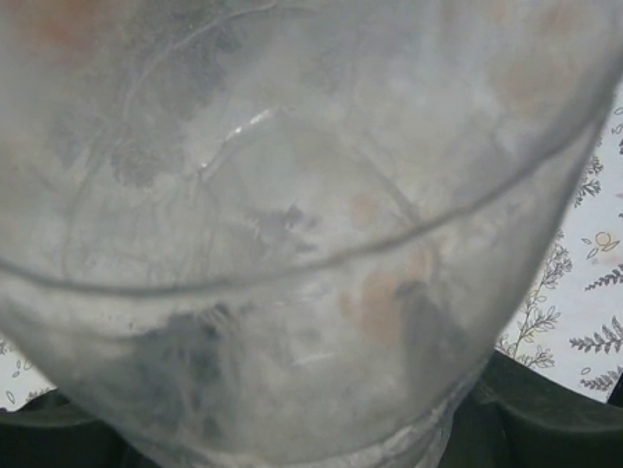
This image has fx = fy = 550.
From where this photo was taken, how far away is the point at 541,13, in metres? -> From the lens, the point at 541,13 is about 0.284 m away.
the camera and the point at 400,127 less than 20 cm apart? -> No.
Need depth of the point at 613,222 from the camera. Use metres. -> From the lens, the point at 613,222 is about 0.276 m away.
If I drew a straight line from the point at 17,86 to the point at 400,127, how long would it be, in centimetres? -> The Euclidean distance from the point at 17,86 to the point at 400,127 measures 19.9 cm.
